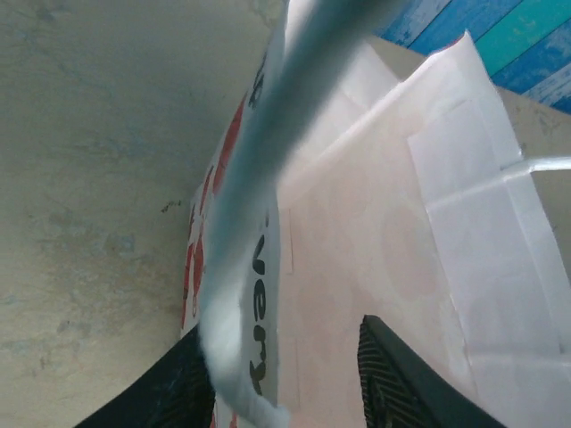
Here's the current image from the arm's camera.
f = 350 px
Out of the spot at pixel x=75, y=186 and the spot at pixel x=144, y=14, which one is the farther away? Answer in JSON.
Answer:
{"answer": "spot at pixel x=144, y=14"}
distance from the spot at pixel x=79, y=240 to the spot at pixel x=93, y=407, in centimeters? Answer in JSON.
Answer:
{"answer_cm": 29.4}
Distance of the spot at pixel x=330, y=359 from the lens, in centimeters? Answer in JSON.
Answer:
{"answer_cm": 34.9}
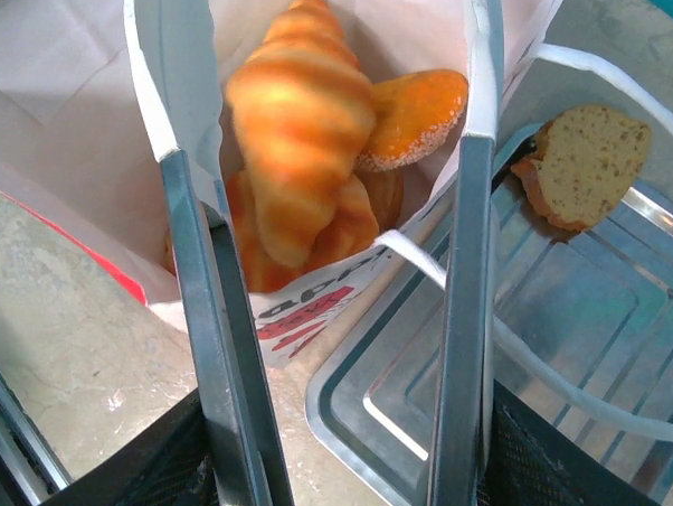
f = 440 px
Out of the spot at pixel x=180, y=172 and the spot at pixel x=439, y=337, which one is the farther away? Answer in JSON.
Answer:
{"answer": "spot at pixel x=439, y=337"}
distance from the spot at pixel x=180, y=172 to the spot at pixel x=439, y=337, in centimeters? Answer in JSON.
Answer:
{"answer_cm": 31.1}
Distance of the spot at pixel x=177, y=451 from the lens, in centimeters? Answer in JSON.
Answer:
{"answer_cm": 7.4}
